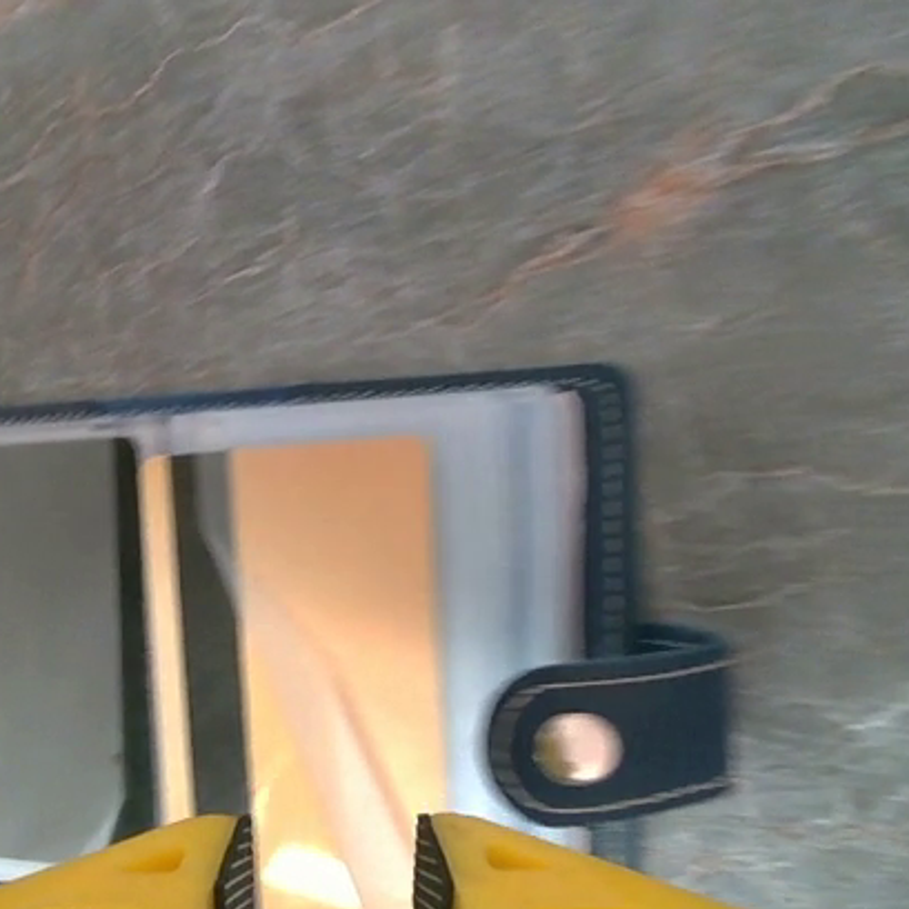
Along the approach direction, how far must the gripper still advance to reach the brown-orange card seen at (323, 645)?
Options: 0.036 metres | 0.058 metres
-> 0.058 metres
